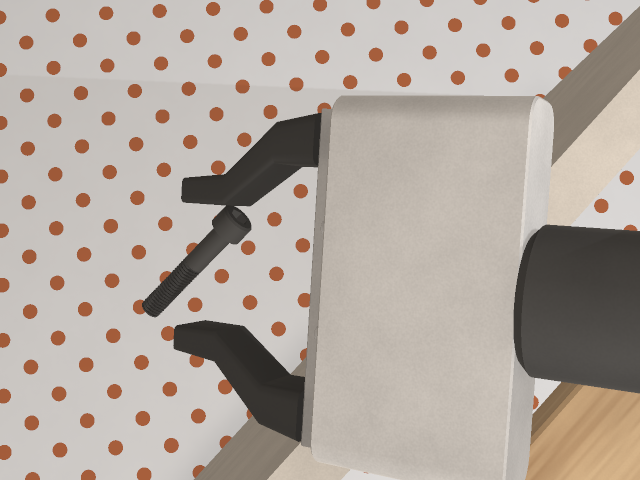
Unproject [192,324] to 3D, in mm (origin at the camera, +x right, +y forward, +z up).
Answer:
(-46, 310, -30)

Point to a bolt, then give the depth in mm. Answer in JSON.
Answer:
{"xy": [221, 234], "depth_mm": 301}

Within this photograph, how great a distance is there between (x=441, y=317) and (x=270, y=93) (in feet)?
3.074

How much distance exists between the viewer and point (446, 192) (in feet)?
0.832

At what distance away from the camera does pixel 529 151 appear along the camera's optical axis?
0.243 meters

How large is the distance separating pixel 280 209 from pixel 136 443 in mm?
359

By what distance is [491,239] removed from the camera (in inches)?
9.75

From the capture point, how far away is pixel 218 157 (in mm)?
1153

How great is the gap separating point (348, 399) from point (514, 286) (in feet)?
0.209

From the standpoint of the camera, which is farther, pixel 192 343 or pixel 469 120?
pixel 192 343

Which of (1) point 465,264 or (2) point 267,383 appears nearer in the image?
(1) point 465,264

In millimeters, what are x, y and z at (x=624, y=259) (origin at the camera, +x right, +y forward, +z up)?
(81, 230, -5)

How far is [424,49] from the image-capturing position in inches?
45.85

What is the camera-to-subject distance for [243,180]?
0.290 meters

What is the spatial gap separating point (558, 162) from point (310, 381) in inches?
5.02

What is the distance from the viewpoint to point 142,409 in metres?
1.127

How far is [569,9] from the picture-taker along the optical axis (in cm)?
116.9

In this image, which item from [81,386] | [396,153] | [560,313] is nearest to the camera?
[560,313]
